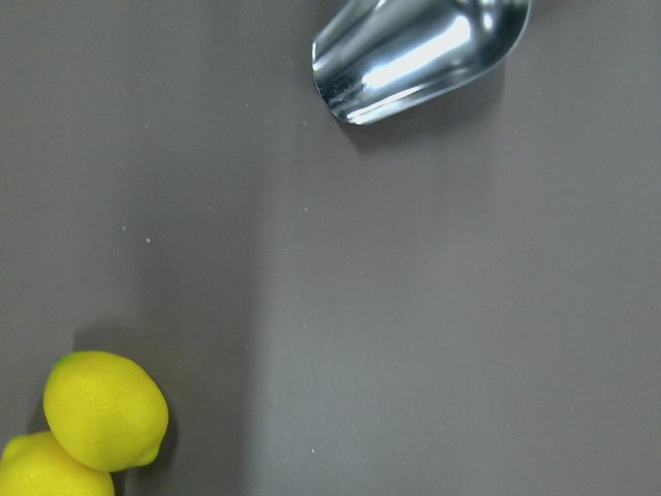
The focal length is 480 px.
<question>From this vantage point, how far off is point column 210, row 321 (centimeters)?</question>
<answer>35.4 centimeters</answer>
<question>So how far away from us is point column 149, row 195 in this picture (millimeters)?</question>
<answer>351 millimeters</answer>
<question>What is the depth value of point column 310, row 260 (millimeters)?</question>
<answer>351 millimeters</answer>
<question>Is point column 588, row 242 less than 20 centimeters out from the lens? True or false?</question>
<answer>False</answer>
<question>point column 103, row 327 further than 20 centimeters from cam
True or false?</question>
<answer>True</answer>
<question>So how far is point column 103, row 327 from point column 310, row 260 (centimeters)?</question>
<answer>16.2 centimeters</answer>
